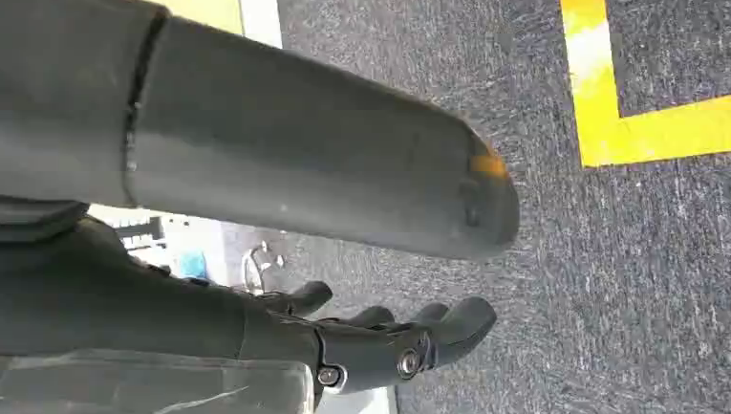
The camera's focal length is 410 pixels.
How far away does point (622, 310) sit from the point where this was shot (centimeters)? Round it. 57 cm
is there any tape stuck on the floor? yes, there is
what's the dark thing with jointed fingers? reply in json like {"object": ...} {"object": "robot hand"}
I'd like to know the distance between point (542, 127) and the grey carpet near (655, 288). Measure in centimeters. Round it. 27 cm
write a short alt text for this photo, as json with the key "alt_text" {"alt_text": "a dark robot hand held over a grey carpet with yellow markings"}
